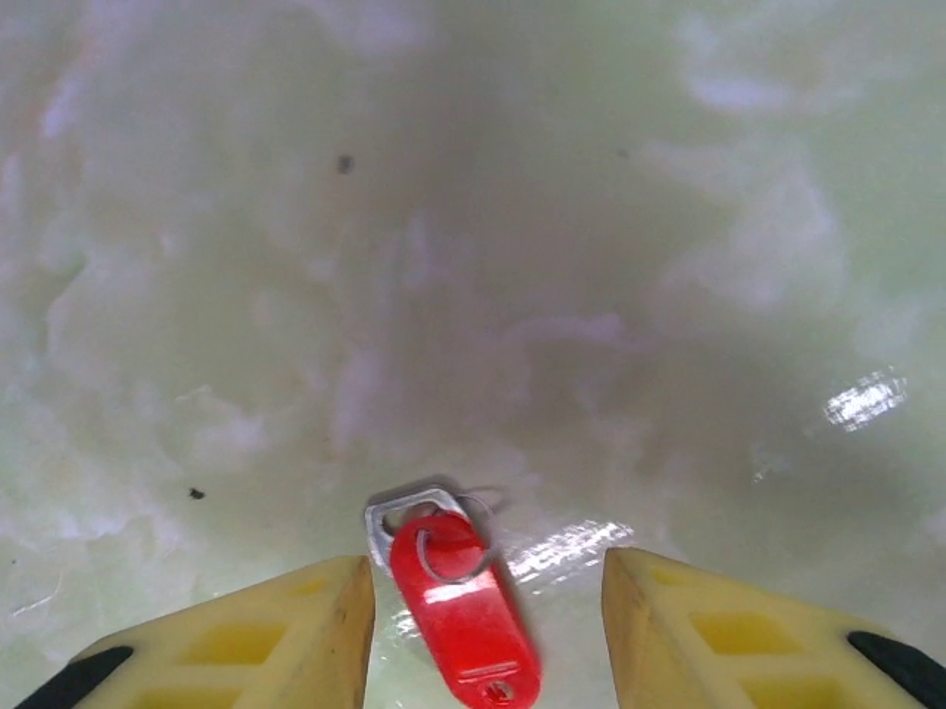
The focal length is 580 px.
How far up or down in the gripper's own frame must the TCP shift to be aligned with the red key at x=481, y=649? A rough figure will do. 4 centimeters down
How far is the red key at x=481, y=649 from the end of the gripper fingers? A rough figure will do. 4 centimeters
